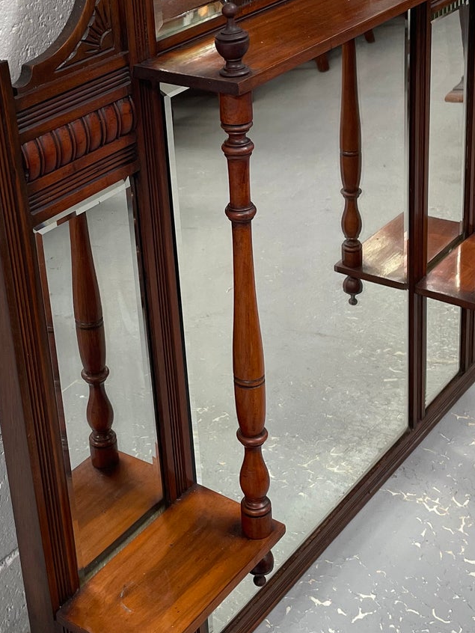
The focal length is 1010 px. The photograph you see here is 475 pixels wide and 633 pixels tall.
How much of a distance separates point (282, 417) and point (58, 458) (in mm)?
491

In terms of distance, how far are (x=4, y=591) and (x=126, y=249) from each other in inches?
19.9

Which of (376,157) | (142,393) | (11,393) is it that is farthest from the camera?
(376,157)

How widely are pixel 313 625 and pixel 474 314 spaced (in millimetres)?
642

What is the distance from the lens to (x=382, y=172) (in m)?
1.48

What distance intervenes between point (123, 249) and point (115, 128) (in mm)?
139

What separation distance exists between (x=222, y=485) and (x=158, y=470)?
0.15 m

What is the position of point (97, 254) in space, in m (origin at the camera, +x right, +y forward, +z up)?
(-0.14, 1.03, 0.06)

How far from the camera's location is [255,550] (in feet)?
3.72

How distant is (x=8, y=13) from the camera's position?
0.98 metres

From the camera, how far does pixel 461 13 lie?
155 centimetres

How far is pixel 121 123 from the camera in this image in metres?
0.99

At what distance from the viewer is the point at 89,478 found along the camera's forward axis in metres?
1.11

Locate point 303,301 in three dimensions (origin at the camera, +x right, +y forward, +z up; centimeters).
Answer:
(9, 142, 2)

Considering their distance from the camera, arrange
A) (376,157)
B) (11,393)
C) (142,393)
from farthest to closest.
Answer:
(376,157) > (142,393) > (11,393)

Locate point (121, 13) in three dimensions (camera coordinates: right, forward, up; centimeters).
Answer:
(-11, 97, 30)

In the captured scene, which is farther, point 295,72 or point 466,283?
point 466,283

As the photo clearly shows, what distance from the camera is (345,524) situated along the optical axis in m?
1.54

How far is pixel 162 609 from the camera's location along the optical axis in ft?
3.46

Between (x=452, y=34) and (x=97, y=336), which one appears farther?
(x=452, y=34)

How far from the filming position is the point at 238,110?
3.10 feet

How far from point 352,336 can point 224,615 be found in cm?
43

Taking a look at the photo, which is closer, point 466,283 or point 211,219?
point 211,219
